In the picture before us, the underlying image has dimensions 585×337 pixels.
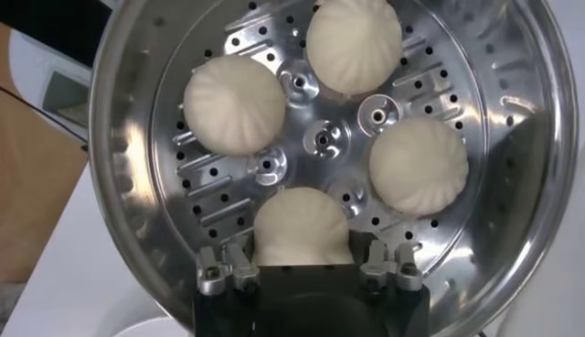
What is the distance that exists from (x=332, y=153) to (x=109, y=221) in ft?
0.54

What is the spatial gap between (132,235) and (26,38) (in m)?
1.06

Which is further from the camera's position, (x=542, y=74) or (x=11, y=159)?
(x=11, y=159)

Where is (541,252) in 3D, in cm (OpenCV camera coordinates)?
(15.8, 5.0, 19.1)

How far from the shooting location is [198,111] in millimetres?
207

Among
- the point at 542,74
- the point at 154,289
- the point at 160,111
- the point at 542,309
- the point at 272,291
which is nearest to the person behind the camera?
the point at 272,291

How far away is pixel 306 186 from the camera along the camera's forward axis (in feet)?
0.81

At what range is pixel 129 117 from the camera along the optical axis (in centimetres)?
21.1

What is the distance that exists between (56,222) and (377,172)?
133.2 centimetres

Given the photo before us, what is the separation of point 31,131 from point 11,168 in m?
0.16

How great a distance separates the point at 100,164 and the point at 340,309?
0.16m

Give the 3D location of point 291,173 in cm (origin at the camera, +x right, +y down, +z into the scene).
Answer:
(-0.3, 0.0, 24.8)

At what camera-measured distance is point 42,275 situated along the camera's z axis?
1.268 ft

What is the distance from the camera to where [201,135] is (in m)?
0.21

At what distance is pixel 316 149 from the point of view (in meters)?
0.25

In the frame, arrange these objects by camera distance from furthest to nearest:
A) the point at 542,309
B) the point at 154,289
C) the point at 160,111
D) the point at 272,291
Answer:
the point at 542,309, the point at 160,111, the point at 154,289, the point at 272,291

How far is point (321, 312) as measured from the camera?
0.13 metres

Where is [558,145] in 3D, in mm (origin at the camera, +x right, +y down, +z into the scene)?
(174, -19, 196)

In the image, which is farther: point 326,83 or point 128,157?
point 326,83

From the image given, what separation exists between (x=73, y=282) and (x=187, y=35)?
355 millimetres

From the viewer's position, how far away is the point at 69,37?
0.72 meters

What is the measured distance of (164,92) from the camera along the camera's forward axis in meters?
0.24

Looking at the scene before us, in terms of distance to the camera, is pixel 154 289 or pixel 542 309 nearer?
pixel 154 289
